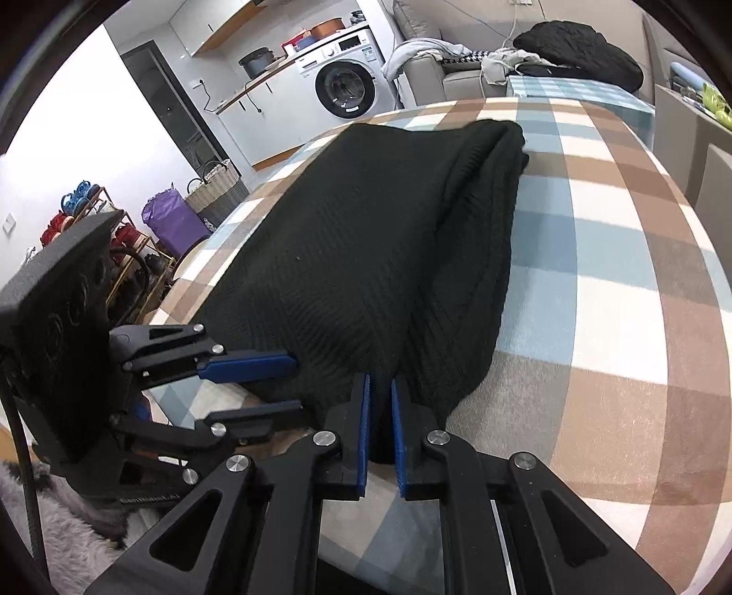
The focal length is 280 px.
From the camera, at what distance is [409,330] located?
0.140m

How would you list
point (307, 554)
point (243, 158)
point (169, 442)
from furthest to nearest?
point (243, 158) > point (169, 442) > point (307, 554)

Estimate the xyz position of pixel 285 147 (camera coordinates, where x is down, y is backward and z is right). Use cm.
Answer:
(-189.3, -261.0, -102.8)

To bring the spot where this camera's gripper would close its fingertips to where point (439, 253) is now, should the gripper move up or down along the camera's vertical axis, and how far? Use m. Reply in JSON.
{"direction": "up", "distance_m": 0.075}

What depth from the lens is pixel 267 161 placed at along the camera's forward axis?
9.587 feet

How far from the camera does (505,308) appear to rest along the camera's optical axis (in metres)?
0.168

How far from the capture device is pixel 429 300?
148 mm

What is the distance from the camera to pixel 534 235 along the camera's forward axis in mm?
192

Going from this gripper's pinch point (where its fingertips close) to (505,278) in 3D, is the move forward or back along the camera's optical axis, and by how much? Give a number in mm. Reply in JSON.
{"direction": "forward", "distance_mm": 31}

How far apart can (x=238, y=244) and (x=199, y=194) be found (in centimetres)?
159.0

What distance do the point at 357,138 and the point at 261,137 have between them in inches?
126.77

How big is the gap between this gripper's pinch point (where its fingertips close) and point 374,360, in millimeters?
17

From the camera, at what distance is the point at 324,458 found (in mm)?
71

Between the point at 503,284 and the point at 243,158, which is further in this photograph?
the point at 243,158

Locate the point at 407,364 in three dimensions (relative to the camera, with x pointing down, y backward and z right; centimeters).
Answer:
(2.2, -13.2, 1.4)

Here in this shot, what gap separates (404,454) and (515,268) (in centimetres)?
15.8

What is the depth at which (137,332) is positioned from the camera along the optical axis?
113mm

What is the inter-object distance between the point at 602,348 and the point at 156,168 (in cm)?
255.4

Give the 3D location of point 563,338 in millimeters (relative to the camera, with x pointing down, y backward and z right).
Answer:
(13, -140, 109)

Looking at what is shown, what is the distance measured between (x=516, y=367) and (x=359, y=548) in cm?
13.1

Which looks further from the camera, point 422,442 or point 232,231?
point 232,231

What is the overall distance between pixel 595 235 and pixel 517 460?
20.0 centimetres

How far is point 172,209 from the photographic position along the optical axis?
136.7cm

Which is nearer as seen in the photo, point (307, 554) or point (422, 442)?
point (307, 554)

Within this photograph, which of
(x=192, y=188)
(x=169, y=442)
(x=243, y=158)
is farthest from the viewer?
(x=243, y=158)

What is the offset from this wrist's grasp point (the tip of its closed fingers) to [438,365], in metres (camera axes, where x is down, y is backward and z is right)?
(-0.013, -0.002, 0.028)

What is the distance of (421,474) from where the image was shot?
0.223 ft
